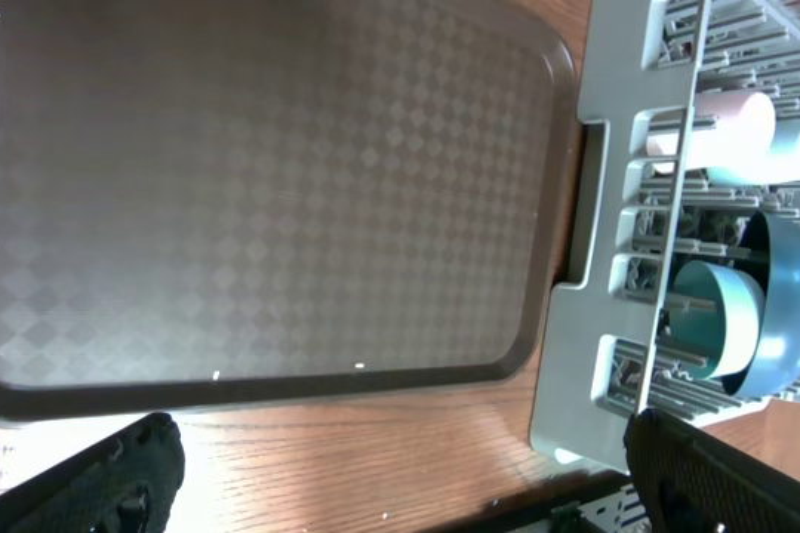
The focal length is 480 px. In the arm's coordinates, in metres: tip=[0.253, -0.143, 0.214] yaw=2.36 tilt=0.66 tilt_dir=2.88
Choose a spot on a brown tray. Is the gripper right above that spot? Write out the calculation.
Brown tray: at (243, 184)
Spot straight below the gripper: (182, 278)
Gap right in the image ≈ 0.036 m
Gap up in the image ≈ 0.054 m
Image right, in the arm's axes = (cos(yaw), sin(yaw)) = (cos(2.36), sin(2.36)) = (-0.710, 0.704)
Image up, in the arm's axes = (-sin(yaw), cos(yaw)) = (-0.704, -0.710)
Move = gap right * image right + gap up * image up = 0.036 * (-0.710, 0.704) + 0.054 * (-0.704, -0.710) = (-0.064, -0.013) m
Target = tip + move = (0.253, -0.143) + (-0.064, -0.013) = (0.189, -0.156) m
Distance to move = sqrt((-0.064)^2 + (-0.013)^2) = 0.065 m
Lined up (within 0.02 m)? 0.065 >= 0.02, so no
